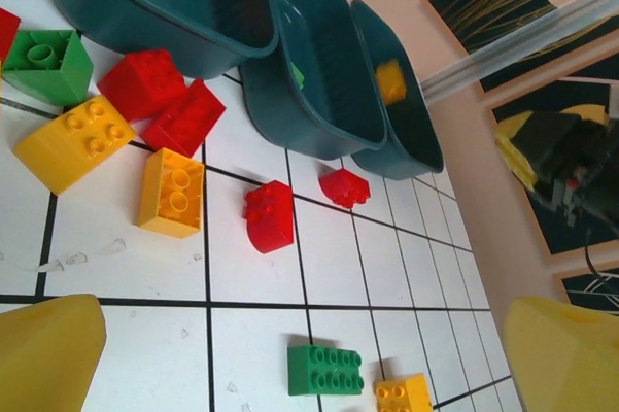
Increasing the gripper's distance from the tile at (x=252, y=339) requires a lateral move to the right.
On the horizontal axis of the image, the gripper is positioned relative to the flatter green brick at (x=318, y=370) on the left.
